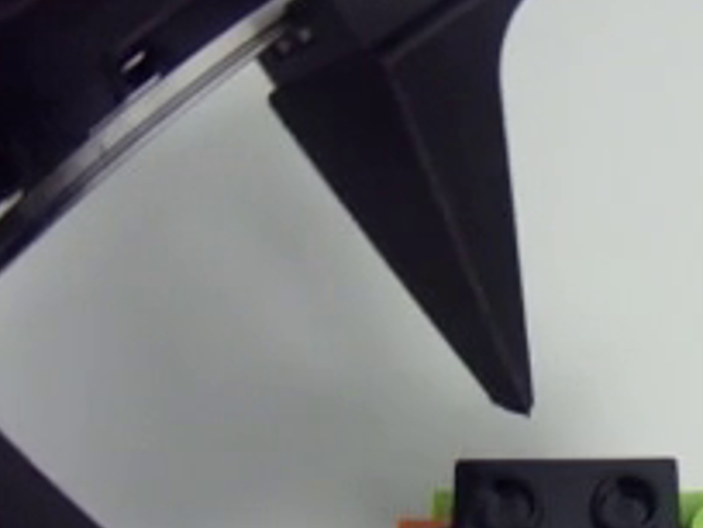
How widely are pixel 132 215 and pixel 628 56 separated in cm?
22.0

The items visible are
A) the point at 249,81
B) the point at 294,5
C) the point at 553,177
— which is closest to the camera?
the point at 294,5

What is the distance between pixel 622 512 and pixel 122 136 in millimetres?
89

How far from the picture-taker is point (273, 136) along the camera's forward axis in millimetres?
330

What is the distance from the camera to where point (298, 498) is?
0.24 metres

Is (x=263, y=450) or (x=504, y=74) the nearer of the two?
(x=263, y=450)

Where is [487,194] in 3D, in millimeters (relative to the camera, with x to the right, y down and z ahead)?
(21, -11, 124)

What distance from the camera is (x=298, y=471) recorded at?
0.812 feet

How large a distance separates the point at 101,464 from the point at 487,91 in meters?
0.21

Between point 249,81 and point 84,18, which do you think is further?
point 249,81

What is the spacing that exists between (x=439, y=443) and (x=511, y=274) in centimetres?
12.2

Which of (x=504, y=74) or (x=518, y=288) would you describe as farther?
(x=504, y=74)

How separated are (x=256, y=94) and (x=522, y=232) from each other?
0.462 ft

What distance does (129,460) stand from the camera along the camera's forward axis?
26.4cm

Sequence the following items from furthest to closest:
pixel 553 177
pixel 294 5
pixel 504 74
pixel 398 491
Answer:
pixel 504 74
pixel 553 177
pixel 398 491
pixel 294 5

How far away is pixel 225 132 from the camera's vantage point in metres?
0.34

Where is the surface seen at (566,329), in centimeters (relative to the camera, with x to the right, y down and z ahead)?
(7.1, 2.2, 25.3)

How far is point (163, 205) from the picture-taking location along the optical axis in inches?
12.71

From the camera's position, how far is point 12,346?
0.30 meters

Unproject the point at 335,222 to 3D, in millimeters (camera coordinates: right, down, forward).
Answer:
(-6, -15, 297)

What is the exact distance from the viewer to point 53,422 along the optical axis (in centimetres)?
28.0

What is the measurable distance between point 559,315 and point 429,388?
0.05 metres

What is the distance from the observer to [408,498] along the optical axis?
234 millimetres
